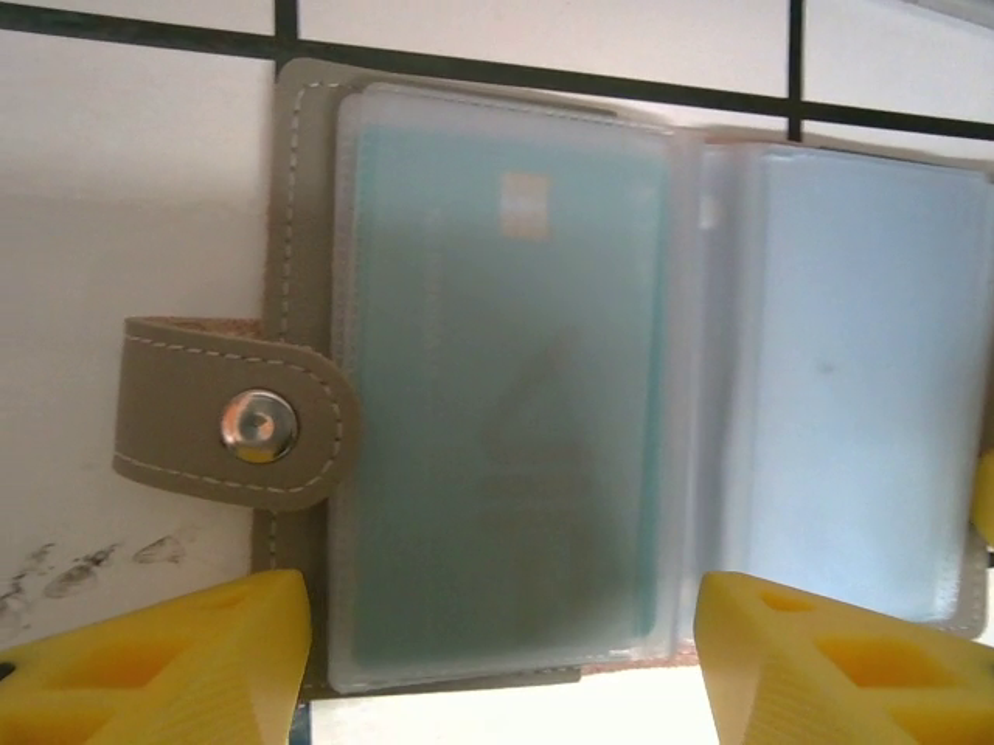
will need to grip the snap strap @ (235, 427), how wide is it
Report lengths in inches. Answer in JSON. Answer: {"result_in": 1.4}
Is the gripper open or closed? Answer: The gripper is open, with its two jaws well apart.
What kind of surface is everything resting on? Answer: It is a white tiled surface with dark grout lines.
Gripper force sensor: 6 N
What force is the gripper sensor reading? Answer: 6 N
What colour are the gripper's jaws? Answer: Yellow
